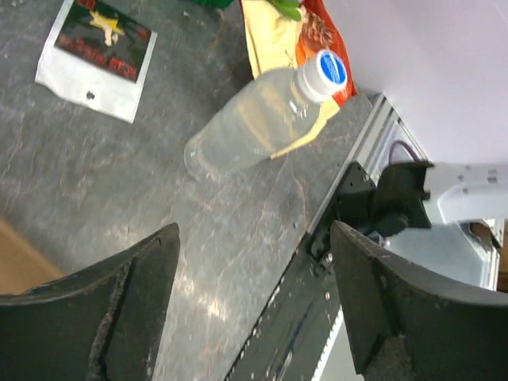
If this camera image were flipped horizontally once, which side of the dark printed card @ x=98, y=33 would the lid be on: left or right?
left

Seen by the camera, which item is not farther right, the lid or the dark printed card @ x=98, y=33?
the dark printed card

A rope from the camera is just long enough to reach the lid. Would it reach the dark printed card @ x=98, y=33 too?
no

